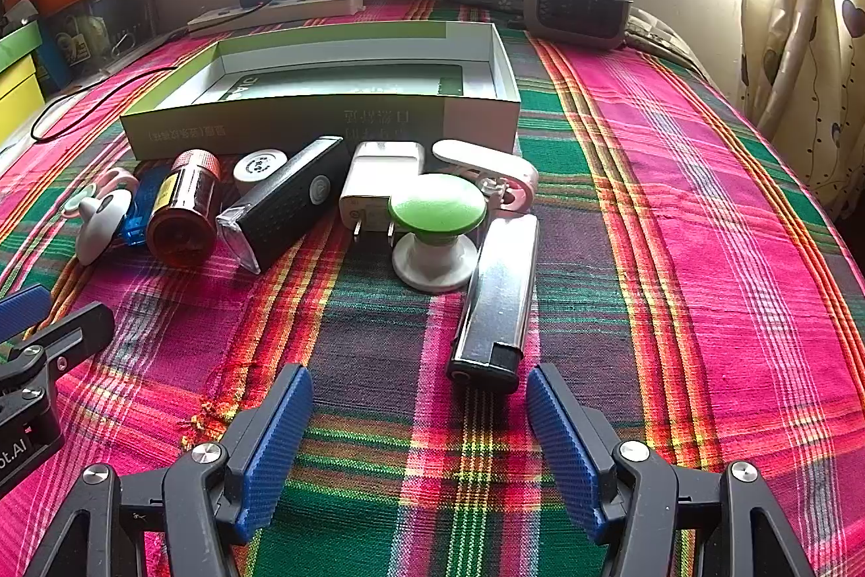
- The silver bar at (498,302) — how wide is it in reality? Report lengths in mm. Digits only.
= 22
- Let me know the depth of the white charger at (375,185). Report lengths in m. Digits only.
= 0.162
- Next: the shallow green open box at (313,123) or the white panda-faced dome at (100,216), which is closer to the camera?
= white panda-faced dome
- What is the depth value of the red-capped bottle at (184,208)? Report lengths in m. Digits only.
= 0.139
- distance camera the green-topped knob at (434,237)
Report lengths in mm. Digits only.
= 137
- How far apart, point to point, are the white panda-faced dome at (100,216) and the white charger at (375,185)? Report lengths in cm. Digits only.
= 13.7
